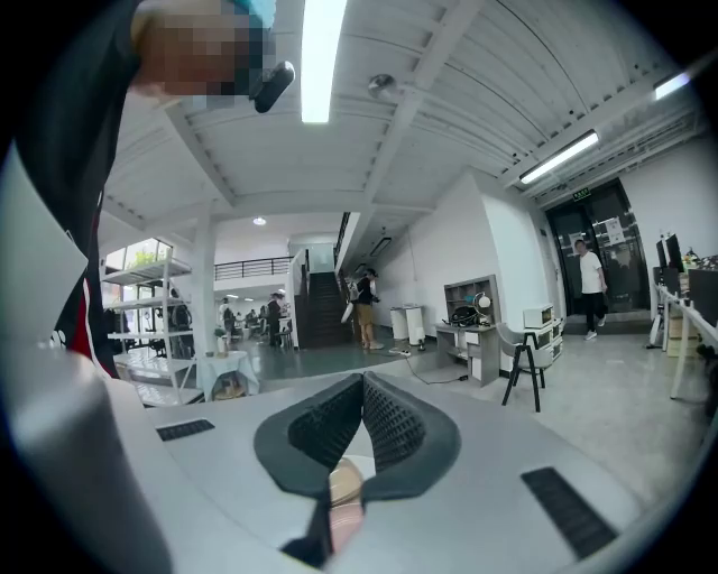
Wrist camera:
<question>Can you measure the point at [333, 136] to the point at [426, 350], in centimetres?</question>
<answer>346.1</answer>
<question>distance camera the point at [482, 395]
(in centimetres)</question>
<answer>152.6</answer>
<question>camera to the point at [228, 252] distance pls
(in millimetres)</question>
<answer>5591</answer>
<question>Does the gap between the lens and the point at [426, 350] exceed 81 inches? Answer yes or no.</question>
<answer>yes</answer>
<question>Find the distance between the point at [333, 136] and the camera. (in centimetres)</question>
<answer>156.3</answer>
